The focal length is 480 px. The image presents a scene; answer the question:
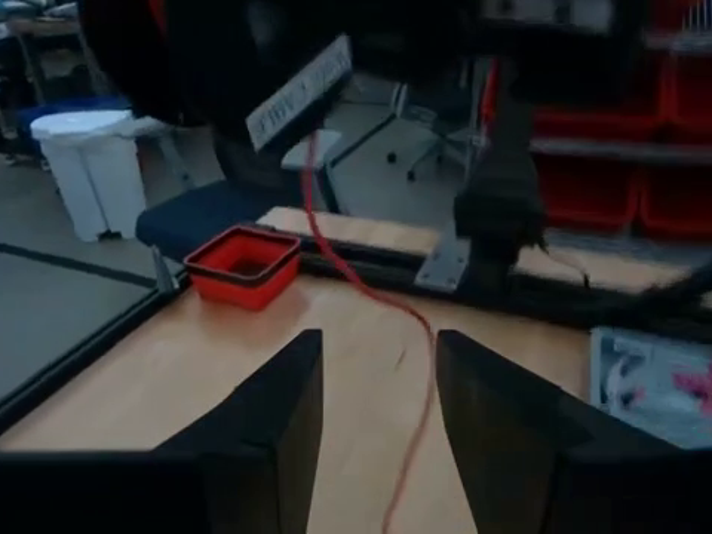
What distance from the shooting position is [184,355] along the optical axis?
512mm

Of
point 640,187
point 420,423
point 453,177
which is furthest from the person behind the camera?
point 453,177

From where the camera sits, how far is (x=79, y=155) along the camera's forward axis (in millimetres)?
2221

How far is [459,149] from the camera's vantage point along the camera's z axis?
10.484 ft

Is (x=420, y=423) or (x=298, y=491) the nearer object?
(x=298, y=491)

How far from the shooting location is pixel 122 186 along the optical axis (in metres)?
2.34

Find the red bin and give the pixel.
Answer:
(244, 264)

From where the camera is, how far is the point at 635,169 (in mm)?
1766

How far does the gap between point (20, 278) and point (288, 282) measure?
2.13m

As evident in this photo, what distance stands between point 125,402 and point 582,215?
1.70m

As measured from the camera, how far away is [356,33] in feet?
0.52

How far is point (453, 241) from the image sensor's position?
2.158 ft

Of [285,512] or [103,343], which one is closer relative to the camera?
[285,512]

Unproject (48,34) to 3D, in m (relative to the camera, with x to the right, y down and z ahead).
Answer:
(-2.005, -1.511, 3.032)

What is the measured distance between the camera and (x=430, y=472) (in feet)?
1.25

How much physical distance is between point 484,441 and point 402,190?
9.577 ft

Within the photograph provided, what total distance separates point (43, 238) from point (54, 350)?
3.621 feet

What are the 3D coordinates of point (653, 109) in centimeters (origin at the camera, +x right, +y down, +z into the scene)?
(97.2, -51.7, 159.8)
